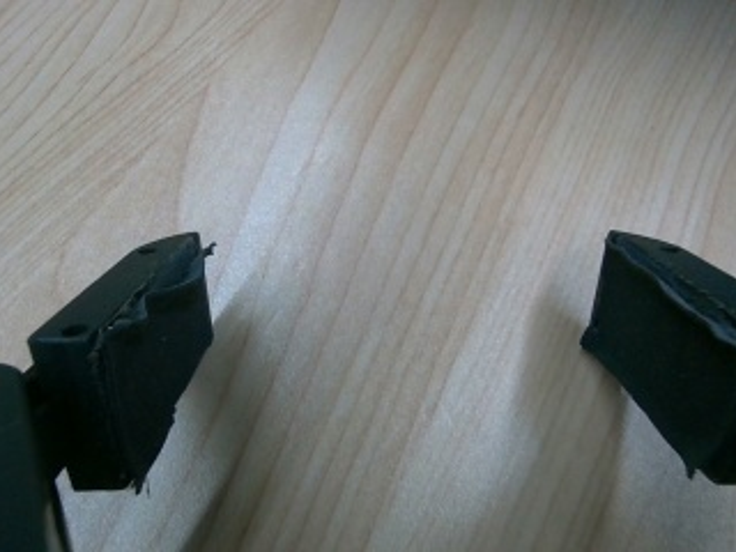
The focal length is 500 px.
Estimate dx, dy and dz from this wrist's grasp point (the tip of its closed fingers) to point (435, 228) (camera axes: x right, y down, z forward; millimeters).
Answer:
(5, -13, 0)

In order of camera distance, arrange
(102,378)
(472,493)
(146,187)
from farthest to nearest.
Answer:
(146,187)
(472,493)
(102,378)

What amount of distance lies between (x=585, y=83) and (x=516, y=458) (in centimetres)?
9.7

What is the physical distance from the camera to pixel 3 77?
12.9 cm

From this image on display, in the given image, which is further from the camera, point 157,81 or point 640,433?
point 157,81

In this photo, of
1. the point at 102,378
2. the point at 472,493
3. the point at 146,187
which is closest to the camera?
the point at 102,378

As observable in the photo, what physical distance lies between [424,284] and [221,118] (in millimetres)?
66

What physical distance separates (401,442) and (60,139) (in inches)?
4.23

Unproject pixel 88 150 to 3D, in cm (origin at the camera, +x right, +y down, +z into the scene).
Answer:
(-6.7, -3.0, 12.0)

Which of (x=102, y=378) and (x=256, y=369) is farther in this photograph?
(x=256, y=369)

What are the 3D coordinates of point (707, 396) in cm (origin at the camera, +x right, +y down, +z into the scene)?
(4.2, 1.5, 6.1)

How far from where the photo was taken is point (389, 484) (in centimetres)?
9.0

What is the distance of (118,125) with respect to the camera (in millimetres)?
123

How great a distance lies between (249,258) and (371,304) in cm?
2.8

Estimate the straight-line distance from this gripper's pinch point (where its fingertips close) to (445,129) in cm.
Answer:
4.1

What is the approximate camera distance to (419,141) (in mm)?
122

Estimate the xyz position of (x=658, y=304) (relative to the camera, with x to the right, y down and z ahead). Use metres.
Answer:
(0.040, 0.004, 0.068)

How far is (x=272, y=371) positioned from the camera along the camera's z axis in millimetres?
98

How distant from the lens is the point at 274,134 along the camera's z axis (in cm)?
12.2

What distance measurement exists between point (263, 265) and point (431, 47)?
7.7 centimetres

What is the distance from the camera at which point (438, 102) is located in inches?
5.00

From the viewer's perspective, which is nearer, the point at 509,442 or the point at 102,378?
the point at 102,378

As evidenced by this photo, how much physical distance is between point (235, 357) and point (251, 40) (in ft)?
0.291

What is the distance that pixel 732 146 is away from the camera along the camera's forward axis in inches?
4.81

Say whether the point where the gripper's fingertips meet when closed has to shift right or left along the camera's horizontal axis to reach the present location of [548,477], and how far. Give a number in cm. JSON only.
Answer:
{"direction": "right", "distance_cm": 2.3}

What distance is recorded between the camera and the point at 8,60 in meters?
0.132

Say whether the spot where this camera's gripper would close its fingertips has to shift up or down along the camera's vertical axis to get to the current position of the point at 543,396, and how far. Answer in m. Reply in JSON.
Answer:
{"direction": "down", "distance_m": 0.021}
